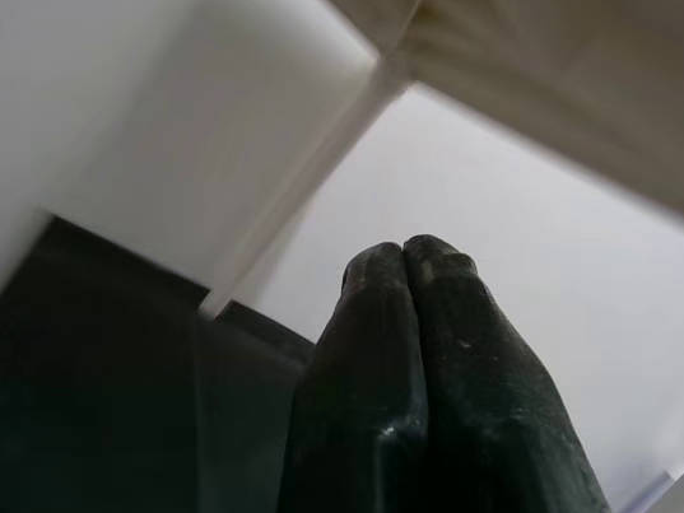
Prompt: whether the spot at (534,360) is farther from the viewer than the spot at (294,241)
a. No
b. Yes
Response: a. No

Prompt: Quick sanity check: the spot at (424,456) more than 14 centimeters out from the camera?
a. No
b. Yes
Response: a. No

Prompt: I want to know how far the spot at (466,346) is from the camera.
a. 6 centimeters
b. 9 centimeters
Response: a. 6 centimeters

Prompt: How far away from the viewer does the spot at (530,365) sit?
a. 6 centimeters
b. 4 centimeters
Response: a. 6 centimeters

